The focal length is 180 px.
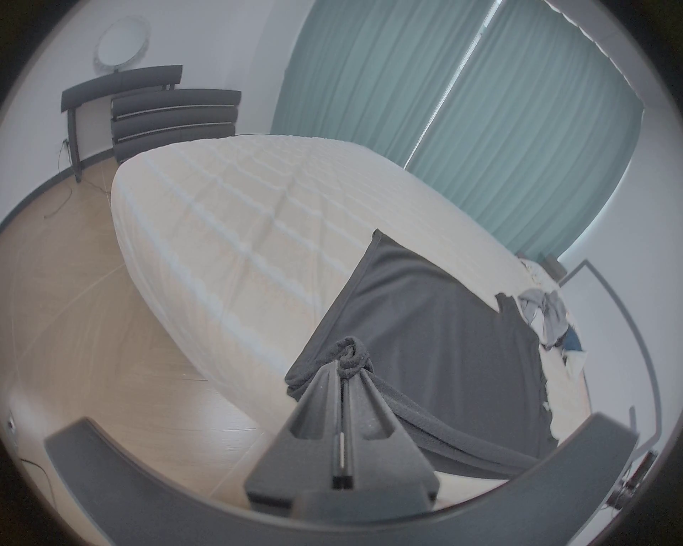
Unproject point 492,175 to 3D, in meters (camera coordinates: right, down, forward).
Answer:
(1.225, -0.790, 1.118)

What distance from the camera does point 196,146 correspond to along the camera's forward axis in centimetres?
33.4

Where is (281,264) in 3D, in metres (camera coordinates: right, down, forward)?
(-0.074, -0.011, 0.225)

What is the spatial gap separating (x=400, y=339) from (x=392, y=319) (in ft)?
0.09

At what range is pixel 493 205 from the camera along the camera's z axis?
1.23m

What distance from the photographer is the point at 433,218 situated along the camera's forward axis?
0.64 m

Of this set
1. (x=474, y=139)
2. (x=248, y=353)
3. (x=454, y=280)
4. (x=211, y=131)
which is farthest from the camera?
(x=211, y=131)

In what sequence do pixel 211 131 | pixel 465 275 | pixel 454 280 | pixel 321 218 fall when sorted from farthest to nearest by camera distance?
1. pixel 211 131
2. pixel 465 275
3. pixel 454 280
4. pixel 321 218

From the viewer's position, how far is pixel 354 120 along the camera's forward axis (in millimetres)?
1402

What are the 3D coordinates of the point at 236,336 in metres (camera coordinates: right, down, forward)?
(-0.100, 0.061, 0.159)

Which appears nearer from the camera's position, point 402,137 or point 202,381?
point 202,381

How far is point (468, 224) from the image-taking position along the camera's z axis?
2.929 feet

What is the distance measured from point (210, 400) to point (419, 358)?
537 millimetres

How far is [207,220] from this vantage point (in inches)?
8.60

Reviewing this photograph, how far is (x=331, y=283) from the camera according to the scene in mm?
237

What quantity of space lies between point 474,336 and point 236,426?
59.3 cm

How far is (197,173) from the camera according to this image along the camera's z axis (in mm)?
273

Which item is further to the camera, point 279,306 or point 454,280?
point 454,280

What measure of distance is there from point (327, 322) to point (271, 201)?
23.4 cm

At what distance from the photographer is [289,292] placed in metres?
0.20

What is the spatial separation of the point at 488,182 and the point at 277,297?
1774 mm

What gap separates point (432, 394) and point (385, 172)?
930mm

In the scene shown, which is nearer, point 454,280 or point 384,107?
point 454,280
